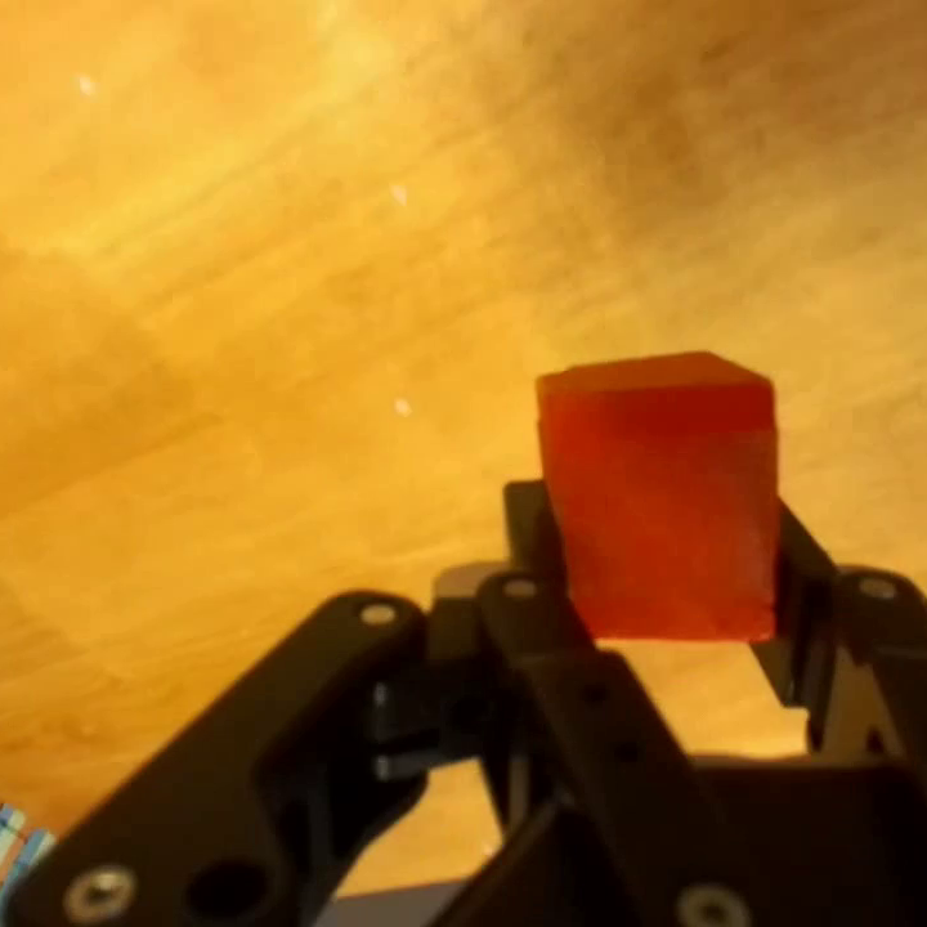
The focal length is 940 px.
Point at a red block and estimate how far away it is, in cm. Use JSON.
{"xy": [655, 422], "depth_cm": 13.7}
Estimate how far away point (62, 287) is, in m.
0.304
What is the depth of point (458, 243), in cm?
27.5
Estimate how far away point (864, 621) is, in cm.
11.9
